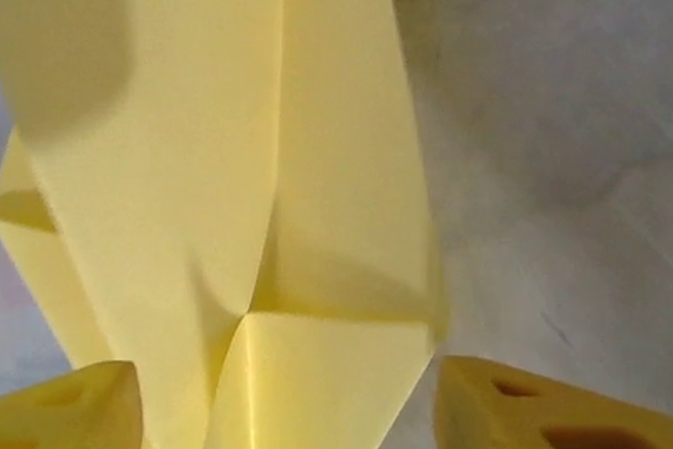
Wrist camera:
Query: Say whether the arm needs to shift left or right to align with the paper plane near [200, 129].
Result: Left.
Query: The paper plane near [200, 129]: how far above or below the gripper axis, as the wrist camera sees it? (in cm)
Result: 2.3 centimeters up.
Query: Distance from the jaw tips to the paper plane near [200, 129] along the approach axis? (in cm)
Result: 4.0 centimeters.
